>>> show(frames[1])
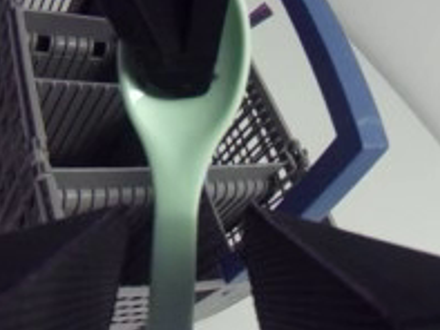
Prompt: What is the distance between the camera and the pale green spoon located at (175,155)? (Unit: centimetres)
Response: 9.6

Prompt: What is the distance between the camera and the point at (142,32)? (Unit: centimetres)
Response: 9.3

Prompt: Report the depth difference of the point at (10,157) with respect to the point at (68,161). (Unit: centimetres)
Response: -6.5

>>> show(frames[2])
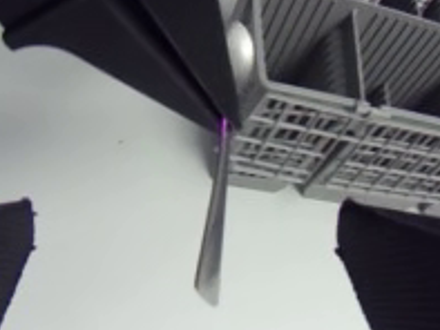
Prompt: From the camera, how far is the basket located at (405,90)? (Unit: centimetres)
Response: 34.1

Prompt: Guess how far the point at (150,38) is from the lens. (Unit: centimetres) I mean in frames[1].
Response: 9.3

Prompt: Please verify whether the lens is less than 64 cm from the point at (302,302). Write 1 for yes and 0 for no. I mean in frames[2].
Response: 1

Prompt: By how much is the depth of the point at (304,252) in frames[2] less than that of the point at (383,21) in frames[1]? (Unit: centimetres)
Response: 35.6

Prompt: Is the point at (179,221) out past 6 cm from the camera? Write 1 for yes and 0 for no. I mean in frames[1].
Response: 1

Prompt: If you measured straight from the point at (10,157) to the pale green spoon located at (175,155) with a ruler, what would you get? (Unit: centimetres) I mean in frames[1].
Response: 16.8

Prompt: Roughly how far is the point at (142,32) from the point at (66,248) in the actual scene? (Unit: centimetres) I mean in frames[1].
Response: 4.5

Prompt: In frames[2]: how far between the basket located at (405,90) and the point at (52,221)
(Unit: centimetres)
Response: 25.2

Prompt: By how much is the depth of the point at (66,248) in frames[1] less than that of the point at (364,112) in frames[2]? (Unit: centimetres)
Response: 17.0

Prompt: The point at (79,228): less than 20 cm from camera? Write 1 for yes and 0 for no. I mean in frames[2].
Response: 0

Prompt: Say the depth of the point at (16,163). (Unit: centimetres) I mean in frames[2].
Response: 30.7

